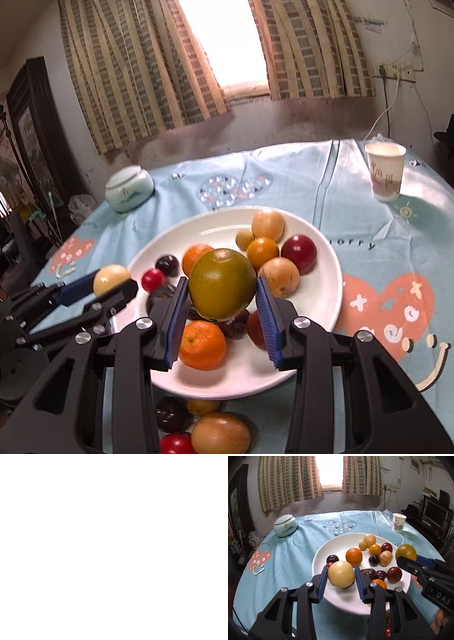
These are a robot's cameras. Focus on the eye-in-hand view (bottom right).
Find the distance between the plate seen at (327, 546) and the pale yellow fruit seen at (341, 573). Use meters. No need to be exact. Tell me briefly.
0.16 m
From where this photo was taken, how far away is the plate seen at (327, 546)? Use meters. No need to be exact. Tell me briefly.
0.26 m, roughly.
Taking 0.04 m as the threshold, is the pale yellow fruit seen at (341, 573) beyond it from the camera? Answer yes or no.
yes
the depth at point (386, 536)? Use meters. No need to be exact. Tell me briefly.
Estimated at 0.33 m.
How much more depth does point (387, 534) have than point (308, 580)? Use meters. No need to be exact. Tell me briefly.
0.14 m behind.
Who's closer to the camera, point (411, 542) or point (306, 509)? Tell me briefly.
point (411, 542)
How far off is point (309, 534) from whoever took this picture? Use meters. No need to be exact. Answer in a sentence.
It's roughly 0.36 m from the lens.
